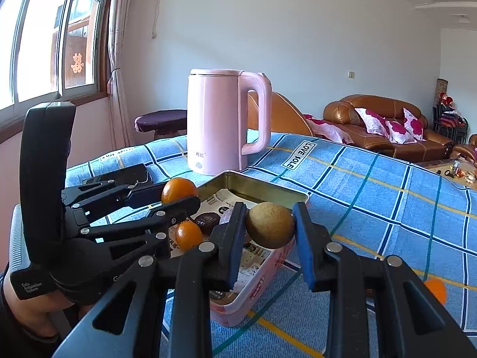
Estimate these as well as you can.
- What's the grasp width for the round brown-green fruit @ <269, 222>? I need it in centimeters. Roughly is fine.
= 3
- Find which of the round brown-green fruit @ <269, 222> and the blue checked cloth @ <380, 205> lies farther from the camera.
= blue checked cloth
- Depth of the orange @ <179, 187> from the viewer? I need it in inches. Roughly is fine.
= 7
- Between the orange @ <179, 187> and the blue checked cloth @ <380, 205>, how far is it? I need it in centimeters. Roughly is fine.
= 31
